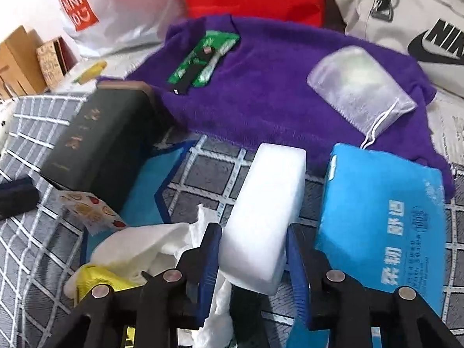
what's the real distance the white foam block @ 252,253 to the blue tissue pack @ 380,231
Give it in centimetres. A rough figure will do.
7 cm
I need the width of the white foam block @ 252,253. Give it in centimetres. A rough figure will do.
3 cm
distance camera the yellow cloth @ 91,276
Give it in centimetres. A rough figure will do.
11 cm
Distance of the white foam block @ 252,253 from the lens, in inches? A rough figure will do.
4 in
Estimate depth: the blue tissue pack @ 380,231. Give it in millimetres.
118 mm
